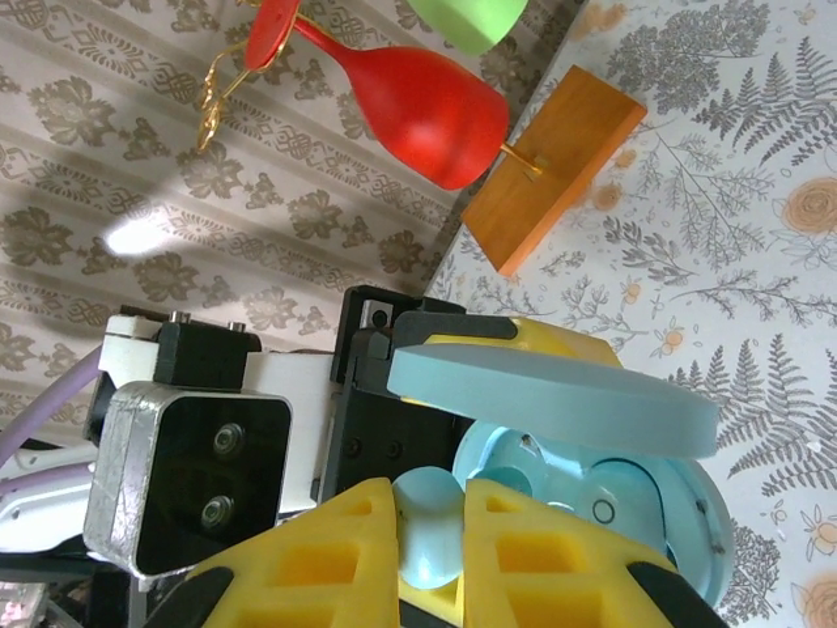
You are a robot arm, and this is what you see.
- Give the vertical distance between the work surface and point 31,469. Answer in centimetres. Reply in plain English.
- Its height is 37.1 centimeters.
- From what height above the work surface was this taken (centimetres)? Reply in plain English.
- It's 38.4 centimeters up.
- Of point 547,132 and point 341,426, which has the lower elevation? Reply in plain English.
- Point 547,132 is lower.
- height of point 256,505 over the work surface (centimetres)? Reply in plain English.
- Its height is 32.9 centimeters.
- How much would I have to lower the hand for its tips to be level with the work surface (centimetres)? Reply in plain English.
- The drop is 32.1 centimeters.
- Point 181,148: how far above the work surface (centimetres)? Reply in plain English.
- It's 32.7 centimeters up.
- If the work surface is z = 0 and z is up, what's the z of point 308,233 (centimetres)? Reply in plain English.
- It's 15.4 centimeters up.
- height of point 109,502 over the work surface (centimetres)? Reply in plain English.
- Its height is 36.3 centimeters.
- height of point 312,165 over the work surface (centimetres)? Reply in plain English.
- It's 18.7 centimeters up.
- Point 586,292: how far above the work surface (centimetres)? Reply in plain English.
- Its height is 0.0 centimeters.
